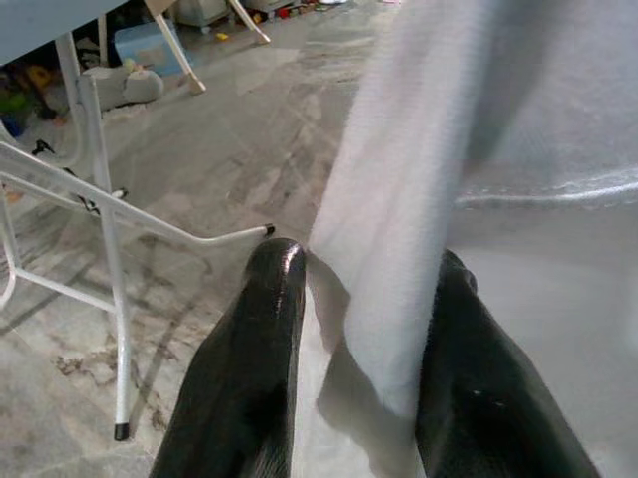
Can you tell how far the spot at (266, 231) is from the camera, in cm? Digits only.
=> 109.6
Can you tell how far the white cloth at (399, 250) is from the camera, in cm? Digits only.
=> 6.5
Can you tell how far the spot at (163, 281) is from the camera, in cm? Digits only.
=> 104.8
